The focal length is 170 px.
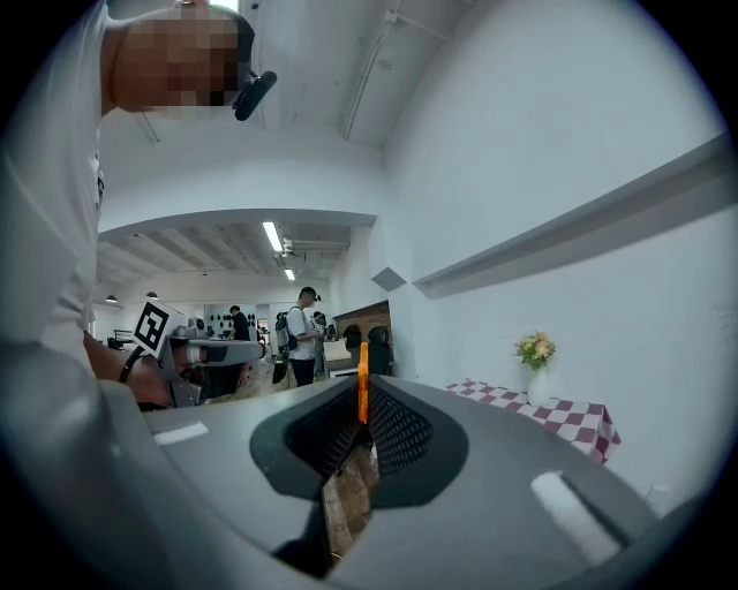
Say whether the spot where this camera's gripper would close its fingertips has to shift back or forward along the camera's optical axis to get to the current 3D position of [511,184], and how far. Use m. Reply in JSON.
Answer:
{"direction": "forward", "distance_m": 0.442}

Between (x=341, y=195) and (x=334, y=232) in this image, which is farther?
(x=334, y=232)

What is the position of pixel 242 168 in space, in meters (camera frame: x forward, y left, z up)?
(1.200, 1.167, 1.148)

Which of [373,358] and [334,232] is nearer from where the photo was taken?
[373,358]

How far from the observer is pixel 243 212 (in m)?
1.219

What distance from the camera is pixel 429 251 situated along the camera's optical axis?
44.69 inches

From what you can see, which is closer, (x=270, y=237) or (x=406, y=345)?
(x=406, y=345)

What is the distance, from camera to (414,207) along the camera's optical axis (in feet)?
4.140

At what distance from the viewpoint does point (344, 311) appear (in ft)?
14.102

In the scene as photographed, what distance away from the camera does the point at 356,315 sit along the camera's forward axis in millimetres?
3899

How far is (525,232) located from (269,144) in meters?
2.206

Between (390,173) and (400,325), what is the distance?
5.024 ft

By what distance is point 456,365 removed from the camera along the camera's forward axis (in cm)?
112.0

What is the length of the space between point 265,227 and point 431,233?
2795mm

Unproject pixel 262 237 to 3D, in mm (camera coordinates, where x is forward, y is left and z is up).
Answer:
(4006, 2763, 1421)

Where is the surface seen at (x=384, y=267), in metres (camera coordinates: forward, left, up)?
(1.409, -0.127, 0.203)

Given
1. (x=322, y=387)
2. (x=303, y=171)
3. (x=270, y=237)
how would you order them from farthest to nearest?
(x=270, y=237)
(x=303, y=171)
(x=322, y=387)

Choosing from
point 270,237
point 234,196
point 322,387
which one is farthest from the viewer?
point 270,237

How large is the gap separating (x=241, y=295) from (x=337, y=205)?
18.426ft

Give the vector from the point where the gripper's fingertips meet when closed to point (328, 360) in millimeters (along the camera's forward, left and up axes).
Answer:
(1991, 512, -803)

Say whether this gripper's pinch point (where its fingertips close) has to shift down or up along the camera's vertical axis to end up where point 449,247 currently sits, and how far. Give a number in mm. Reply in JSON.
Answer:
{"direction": "up", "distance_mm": 323}

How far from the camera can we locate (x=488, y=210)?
684 millimetres

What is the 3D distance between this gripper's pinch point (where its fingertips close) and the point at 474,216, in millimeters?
961

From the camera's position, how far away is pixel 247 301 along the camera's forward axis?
5223 millimetres

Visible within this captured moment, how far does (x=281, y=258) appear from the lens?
3.972 meters

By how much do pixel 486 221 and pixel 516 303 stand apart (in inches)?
17.01

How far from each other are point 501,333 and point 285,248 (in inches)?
147.46
